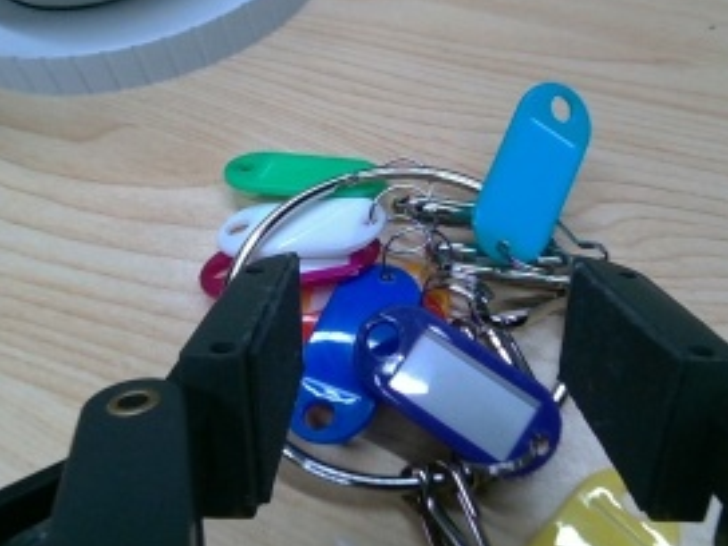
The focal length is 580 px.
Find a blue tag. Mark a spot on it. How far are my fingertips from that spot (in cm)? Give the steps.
Where the fingertips would meet: pixel (433, 314), depth: about 11.2 cm
Blue tag: pixel (539, 156), depth: about 14.2 cm
Forward = object depth - fingertip depth = 14.2 - 11.2 = 3.0 cm
Right of the fingertips: about 2.8 cm
Down from the fingertips: about -3.7 cm
Distance = sqrt(forward^2 + right^2 + down^2) = sqrt(3.0^2 + 2.8^2 + (-3.7)^2) = 5.5 cm
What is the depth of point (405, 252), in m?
0.156
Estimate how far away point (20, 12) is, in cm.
20.4
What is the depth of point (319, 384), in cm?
12.9
